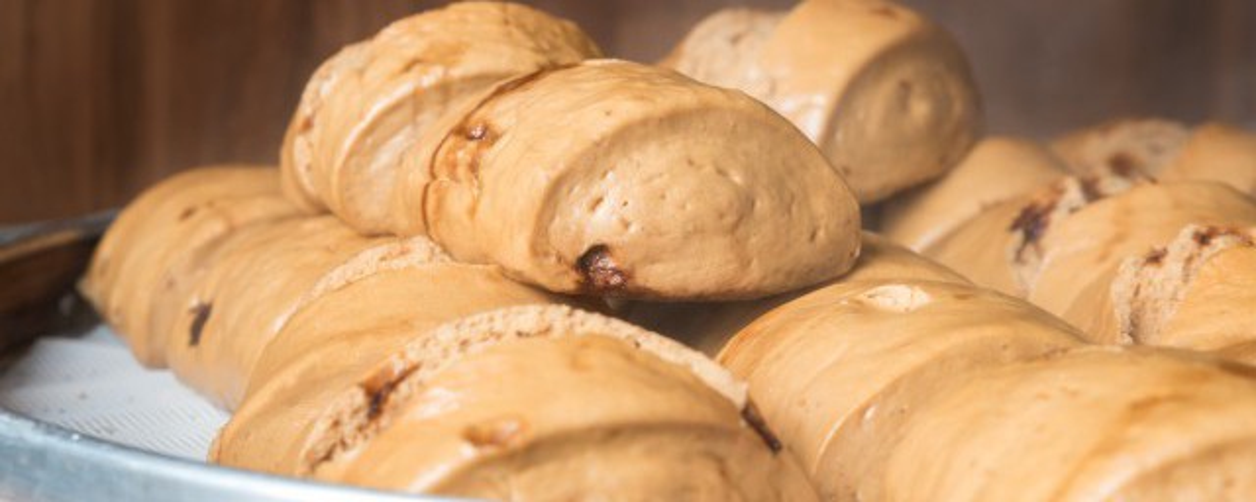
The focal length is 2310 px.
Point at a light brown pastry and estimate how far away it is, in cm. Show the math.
Location: (628, 187)
Edges: (409, 163), (856, 214)
Span in the image = √((856 − 409)² + (214 − 163)²) = 450 px
True span ≈ 7.5 cm
Depth = focal length × true span / span in the image = 2310 × 7.5 / 450 = 38.5 cm
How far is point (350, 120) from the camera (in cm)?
45.0
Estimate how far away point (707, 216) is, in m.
0.38
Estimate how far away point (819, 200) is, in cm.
39.6
